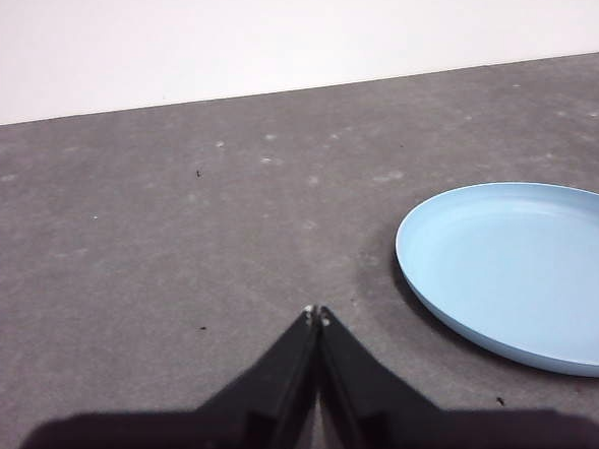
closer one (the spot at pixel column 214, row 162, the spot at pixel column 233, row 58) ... The spot at pixel column 214, row 162
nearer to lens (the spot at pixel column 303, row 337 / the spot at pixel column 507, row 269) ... The spot at pixel column 303, row 337
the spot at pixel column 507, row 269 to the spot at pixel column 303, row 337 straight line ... 0.262 m
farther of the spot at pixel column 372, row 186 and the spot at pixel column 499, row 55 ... The spot at pixel column 499, row 55
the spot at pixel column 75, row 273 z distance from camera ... 0.367 m
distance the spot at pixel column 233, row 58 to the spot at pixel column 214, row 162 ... 0.259 m
